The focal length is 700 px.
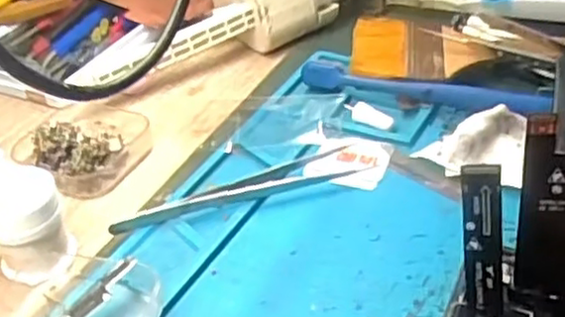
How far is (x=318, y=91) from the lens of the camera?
40.3 cm

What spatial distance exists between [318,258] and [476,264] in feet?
0.271

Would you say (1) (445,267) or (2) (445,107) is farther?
(2) (445,107)

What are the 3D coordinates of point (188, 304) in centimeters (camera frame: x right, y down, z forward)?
(-3.9, 6.1, 28.8)

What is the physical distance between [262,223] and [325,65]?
4.86 inches

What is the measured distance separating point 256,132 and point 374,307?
131 mm

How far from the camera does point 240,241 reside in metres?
0.316

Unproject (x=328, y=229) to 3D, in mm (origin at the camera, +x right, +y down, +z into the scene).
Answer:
(21, 32, 318)

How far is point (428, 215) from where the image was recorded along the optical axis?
0.320 metres

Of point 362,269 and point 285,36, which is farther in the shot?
point 285,36

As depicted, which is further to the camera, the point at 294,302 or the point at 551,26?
the point at 551,26

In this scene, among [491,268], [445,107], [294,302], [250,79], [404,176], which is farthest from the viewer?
[250,79]

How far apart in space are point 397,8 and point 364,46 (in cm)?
7.4

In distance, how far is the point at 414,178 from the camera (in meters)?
0.342

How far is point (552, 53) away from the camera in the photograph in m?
0.397

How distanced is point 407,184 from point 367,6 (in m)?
0.192

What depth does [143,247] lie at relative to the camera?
0.311 metres

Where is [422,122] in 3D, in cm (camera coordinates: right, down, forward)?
(7.5, -1.9, 37.9)

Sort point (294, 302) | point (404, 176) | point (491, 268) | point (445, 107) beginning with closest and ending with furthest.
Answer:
point (491, 268), point (294, 302), point (404, 176), point (445, 107)

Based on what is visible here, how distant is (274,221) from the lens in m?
0.324

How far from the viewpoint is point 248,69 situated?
45.0 cm

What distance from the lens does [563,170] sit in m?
0.219

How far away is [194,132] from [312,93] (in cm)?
7.1
